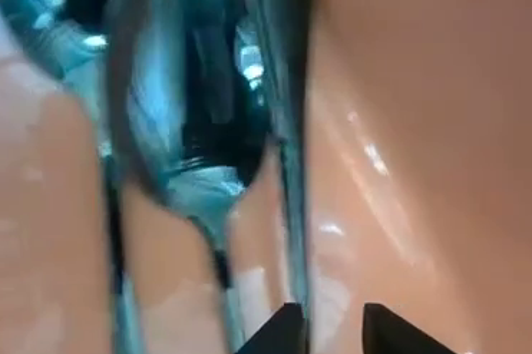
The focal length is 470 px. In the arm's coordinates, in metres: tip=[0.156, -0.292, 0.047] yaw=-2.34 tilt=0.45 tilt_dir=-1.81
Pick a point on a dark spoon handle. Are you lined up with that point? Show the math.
Dark spoon handle: pixel (287, 201)
Going straight down, the gripper lands at: (269, 285)
Error right in the image ≈ 0.005 m
Error up in the image ≈ 0.027 m
Image right, in the arm's axes = (cos(yaw), sin(yaw)) = (cos(-2.34), sin(-2.34)) = (-0.696, -0.718)
Image up, in the arm's axes = (-sin(yaw), cos(yaw)) = (0.718, -0.696)
Move = error right × image right + error up × image up = 0.005 × (-0.696, -0.718) + 0.027 × (0.718, -0.696) = (0.016, -0.022) m
Goal = tip + move = (0.156, -0.292) + (0.016, -0.022) = (0.172, -0.314) m
Length of the move = √(0.016² + (-0.022)²) = 0.027 m
Lined up (within 0.02 m)? 0.027 ≥ 0.02, so no
